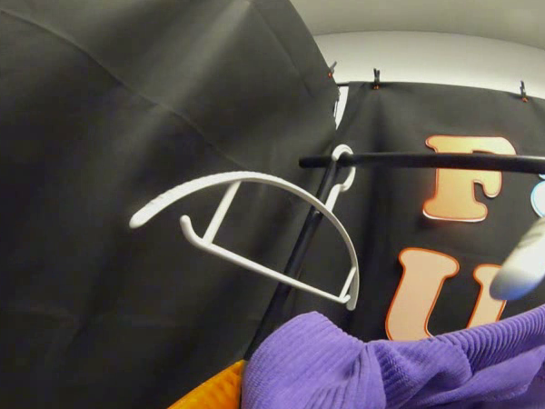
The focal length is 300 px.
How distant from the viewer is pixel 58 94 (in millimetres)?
269

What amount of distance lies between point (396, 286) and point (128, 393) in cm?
63.3

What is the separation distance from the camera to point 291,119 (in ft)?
2.416

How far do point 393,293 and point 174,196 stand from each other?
0.620m

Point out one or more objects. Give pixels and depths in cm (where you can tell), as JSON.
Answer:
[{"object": "purple ribbed garment", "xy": [453, 384]}, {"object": "black rail", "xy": [498, 163], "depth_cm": 19.6}]

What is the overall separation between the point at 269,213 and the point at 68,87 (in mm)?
517

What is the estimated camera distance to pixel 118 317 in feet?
1.204

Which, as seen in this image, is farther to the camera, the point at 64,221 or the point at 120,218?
the point at 120,218

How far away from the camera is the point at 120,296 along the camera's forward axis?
1.222 feet

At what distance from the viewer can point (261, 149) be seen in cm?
63.7

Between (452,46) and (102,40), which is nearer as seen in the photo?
(102,40)

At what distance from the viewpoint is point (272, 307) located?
0.278m

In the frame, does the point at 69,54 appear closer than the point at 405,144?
Yes

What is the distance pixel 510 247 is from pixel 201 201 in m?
0.675

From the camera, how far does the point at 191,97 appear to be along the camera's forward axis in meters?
0.460

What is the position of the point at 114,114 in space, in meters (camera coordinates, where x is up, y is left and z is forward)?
(0.149, 0.219, 0.348)

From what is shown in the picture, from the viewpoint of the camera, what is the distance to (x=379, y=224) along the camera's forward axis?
73.5 centimetres

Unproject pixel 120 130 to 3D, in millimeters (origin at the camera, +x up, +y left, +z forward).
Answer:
(123, 213, 359)
